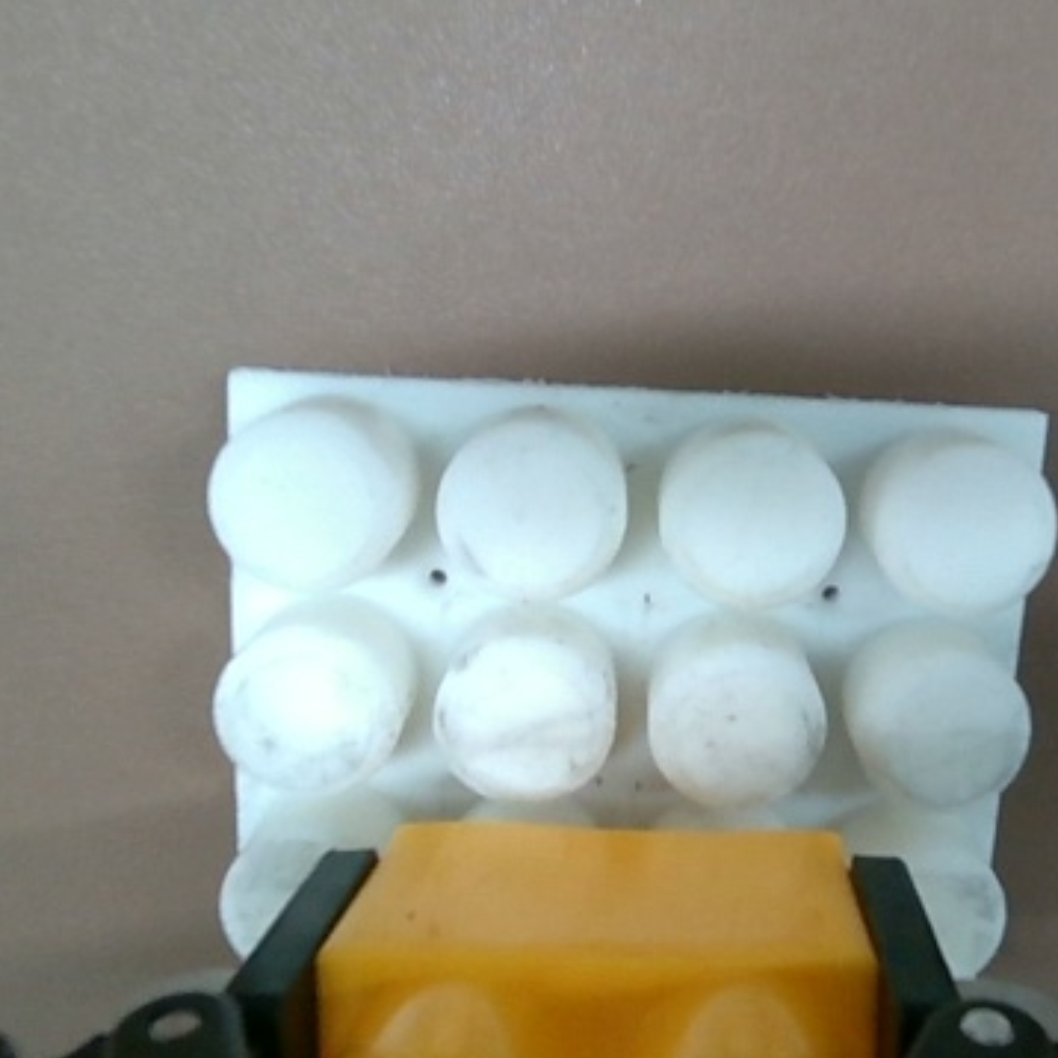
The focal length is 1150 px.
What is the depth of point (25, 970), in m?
0.197
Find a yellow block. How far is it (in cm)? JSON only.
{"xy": [554, 1000], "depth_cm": 11.9}
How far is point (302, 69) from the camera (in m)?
0.171
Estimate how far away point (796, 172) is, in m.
0.178
